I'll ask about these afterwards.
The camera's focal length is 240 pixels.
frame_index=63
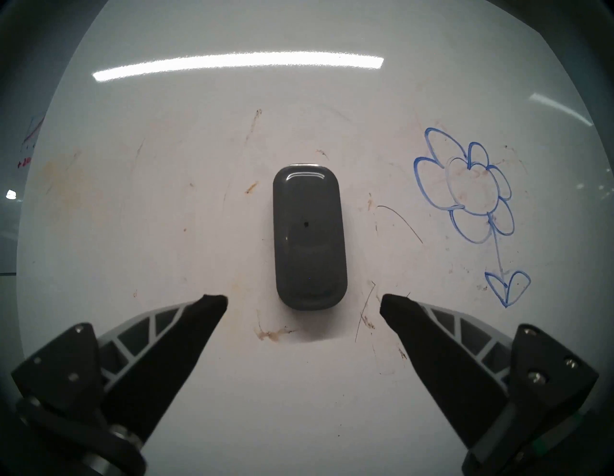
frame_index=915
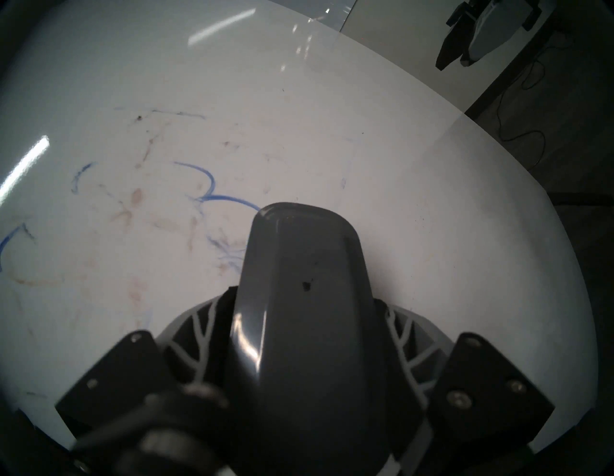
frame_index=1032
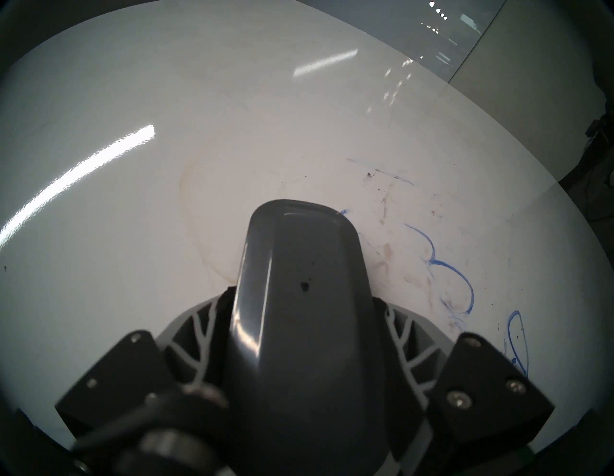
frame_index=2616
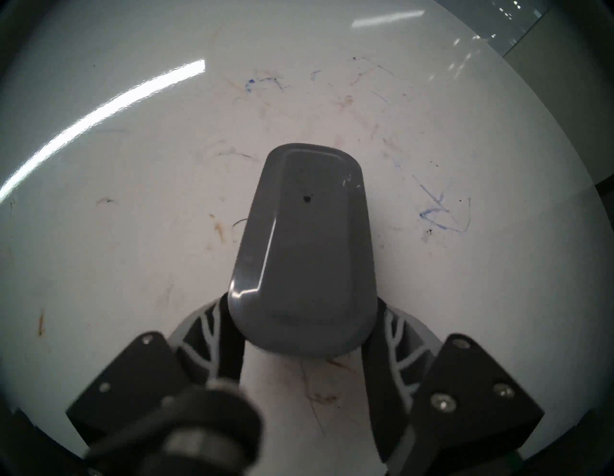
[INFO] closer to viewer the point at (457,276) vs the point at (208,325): The point at (208,325)
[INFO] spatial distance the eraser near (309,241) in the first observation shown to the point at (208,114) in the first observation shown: 17.4 centimeters
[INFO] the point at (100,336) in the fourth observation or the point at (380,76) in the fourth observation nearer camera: The point at (100,336) in the fourth observation
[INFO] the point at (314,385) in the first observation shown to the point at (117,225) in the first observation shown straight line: 23.2 centimeters
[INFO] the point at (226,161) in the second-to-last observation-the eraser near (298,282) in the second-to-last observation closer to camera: The eraser near (298,282) in the second-to-last observation
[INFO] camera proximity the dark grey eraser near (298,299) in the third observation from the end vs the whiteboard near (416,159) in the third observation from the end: The dark grey eraser
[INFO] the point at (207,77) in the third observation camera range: 20.8 centimeters
